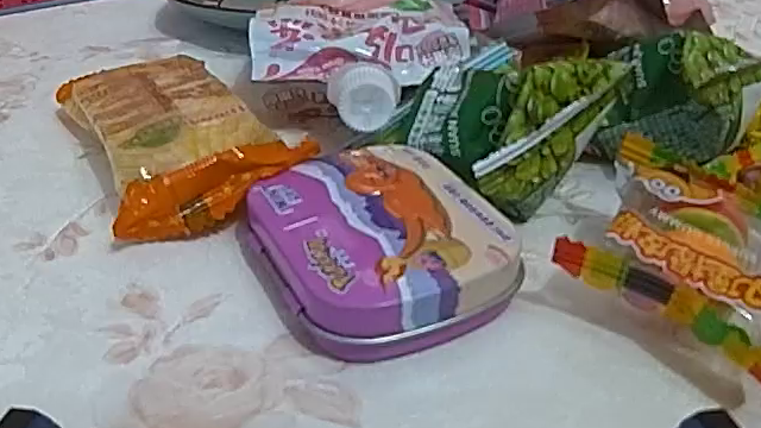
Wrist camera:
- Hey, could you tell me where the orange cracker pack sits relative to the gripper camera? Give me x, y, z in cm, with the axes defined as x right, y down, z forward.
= (-4.6, -1.6, 17.0)
